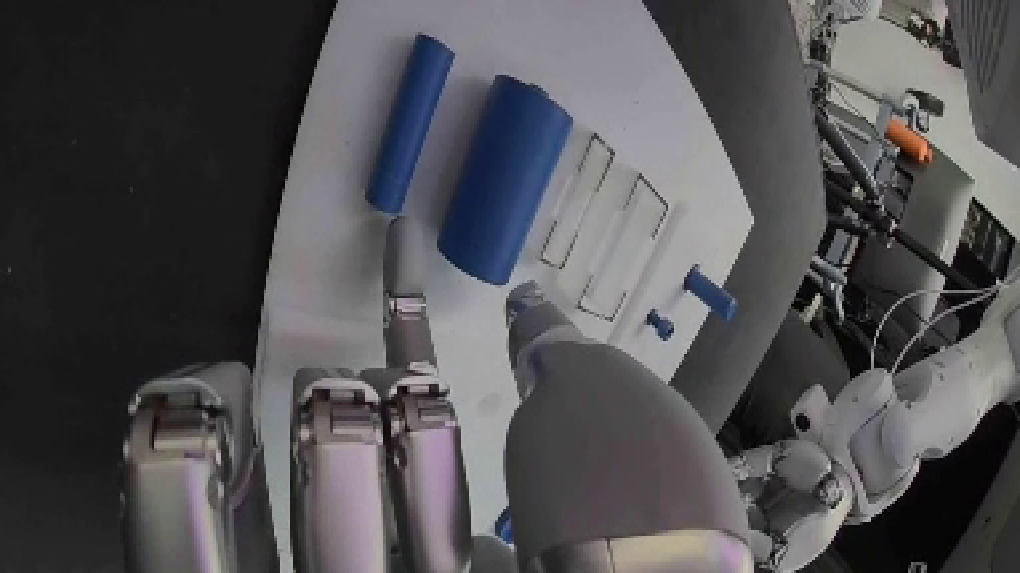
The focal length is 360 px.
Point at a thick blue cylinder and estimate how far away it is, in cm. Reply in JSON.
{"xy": [520, 134], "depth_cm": 11.5}
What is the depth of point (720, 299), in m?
0.23
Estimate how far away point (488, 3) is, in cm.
11.6
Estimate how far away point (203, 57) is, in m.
0.09
